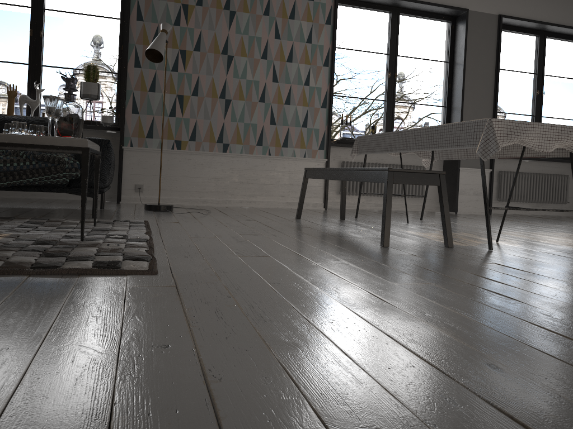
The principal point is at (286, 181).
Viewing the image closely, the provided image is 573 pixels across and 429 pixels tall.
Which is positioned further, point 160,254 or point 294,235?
point 294,235

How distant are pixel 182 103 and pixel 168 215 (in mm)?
1688

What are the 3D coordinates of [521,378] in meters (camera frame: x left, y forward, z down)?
(-0.47, 0.99, 0.40)

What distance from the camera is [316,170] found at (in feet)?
13.4

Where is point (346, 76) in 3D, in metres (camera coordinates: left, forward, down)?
(-4.71, 39.14, -8.27)

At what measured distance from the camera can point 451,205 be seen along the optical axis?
640 centimetres

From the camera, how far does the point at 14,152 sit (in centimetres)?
349

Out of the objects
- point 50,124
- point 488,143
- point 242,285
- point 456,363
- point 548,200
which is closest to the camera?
point 456,363

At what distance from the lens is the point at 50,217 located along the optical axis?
11.6 ft

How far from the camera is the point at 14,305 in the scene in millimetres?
1311

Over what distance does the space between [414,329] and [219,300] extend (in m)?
0.56

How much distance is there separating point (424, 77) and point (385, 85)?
3704cm

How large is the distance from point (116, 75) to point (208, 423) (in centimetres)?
3634

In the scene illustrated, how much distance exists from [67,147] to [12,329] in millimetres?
1353

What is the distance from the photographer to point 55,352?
39.5 inches

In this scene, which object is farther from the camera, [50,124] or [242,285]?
[50,124]

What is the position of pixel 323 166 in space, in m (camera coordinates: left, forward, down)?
(-0.43, 5.83, -0.16)

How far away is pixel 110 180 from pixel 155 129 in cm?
149

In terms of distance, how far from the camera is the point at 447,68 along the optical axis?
257 inches

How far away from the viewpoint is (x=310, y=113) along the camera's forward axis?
577 centimetres

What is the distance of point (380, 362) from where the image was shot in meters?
1.05

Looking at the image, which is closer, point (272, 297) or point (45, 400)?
point (45, 400)

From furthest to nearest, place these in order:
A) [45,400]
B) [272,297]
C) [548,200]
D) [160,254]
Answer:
[548,200] → [160,254] → [272,297] → [45,400]
